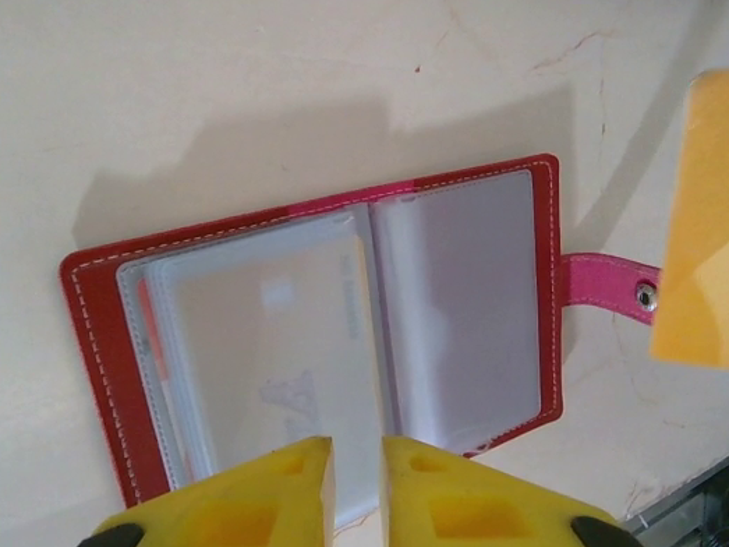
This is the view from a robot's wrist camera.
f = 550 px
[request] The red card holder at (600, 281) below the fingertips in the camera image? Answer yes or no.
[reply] no
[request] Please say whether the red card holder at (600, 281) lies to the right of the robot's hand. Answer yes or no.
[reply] yes
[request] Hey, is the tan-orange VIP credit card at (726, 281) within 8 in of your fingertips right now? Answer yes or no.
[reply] yes
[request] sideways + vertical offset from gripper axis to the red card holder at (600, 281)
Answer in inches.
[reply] right 3.6 in and down 0.9 in
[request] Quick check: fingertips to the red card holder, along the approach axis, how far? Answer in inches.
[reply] approximately 4.4 in
